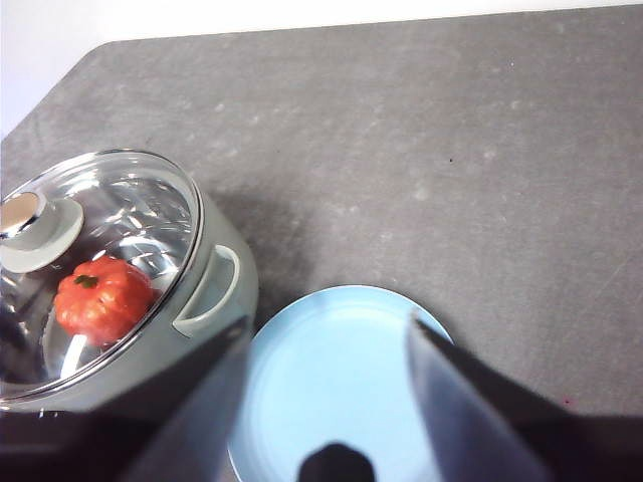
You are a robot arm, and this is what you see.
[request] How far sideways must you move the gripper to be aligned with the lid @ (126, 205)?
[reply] 20.1 centimeters to the left
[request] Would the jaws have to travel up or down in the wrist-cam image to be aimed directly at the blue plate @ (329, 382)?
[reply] down
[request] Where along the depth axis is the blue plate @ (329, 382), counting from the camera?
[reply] about 39.5 centimeters
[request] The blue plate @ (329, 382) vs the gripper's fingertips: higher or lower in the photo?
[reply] lower
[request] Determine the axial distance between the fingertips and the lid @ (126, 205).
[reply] about 31.8 centimeters
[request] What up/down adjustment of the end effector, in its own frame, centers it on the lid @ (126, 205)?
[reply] 5.9 centimeters down
